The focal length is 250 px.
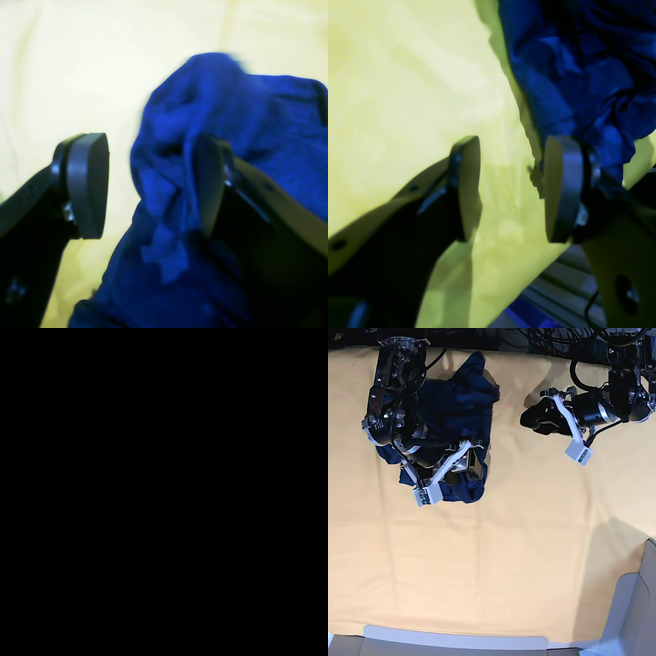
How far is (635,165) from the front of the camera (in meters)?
0.280

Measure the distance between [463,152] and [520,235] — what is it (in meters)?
0.123

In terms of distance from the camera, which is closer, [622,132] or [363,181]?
[363,181]

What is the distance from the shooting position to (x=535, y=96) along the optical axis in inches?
7.49

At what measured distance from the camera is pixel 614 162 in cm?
20.7

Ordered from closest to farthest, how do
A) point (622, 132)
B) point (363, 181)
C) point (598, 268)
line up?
1. point (598, 268)
2. point (363, 181)
3. point (622, 132)

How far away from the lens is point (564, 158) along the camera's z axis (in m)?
0.087

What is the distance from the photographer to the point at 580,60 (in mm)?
198

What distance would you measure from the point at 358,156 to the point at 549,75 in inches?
5.55

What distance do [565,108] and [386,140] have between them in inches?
4.96

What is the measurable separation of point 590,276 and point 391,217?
0.824 feet

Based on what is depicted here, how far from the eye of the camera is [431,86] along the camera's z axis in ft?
0.550

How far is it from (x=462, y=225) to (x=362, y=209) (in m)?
0.079

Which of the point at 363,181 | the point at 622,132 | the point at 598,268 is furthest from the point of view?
the point at 622,132

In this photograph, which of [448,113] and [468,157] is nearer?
[468,157]

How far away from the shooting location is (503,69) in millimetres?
193

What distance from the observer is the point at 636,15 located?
0.574 ft

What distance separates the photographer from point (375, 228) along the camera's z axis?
0.065m

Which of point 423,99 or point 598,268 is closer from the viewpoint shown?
point 598,268

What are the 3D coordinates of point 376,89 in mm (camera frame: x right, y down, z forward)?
(-66, -43, 153)

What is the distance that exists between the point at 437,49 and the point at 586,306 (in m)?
0.258

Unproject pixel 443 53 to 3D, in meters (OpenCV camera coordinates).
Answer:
(-0.032, -0.074, 0.172)

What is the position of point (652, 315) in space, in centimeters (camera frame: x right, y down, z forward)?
(4.0, 3.8, 5.7)
